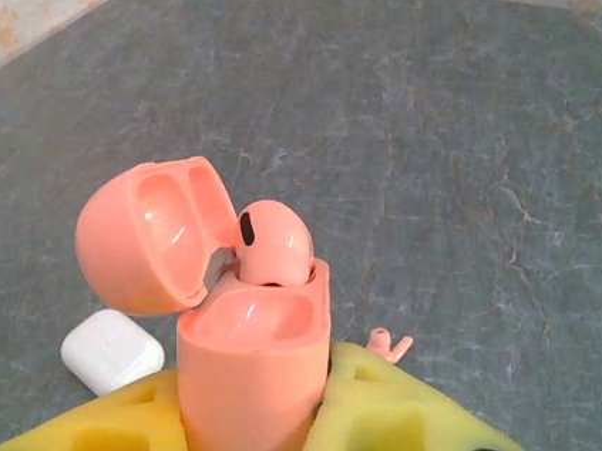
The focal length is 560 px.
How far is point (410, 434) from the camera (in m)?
0.069
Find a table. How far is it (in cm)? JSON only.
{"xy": [476, 123], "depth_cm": 47.2}
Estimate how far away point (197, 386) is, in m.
0.072
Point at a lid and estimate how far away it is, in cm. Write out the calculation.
Pixel: (148, 229)
Edge pixels: (125, 173), (192, 306)
Span in the image = sqrt((192 - 125)^2 + (306 - 173)^2) = 149 px
True span: about 2.0 cm
Depth = focal length * true span / span in the image = 560 * 2.0 / 149 = 7.5 cm
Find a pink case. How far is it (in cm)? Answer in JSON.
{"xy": [255, 393], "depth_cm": 6.9}
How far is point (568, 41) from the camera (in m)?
0.550
